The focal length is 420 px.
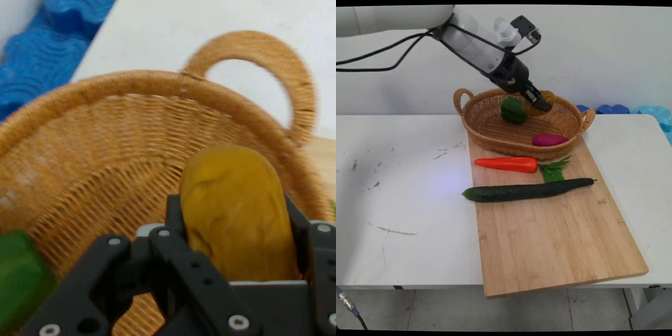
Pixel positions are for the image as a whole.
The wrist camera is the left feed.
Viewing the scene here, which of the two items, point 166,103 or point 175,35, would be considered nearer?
point 166,103

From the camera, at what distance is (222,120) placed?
13.56 inches

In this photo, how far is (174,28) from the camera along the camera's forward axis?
0.476m

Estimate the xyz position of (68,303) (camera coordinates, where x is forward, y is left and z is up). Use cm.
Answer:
(10.8, 2.5, -3.4)

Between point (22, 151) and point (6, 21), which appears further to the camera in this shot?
point (6, 21)

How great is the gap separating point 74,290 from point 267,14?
1.521 feet

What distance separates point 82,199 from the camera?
364 mm

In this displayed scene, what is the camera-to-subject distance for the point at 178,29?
0.475m

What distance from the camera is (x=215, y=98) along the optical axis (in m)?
0.332

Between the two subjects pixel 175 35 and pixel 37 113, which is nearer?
pixel 37 113

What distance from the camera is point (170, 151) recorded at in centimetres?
37.5

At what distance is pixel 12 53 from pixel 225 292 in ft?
1.601

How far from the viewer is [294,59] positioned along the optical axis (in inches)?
11.20

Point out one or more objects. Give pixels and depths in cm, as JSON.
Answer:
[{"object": "yellow-brown potato", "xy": [236, 211], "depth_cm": 15.7}]

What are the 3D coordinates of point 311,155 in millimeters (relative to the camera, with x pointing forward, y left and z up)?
(394, -132, 11)

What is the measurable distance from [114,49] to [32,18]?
0.191m

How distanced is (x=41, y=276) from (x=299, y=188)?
0.190 m

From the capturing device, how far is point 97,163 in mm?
371
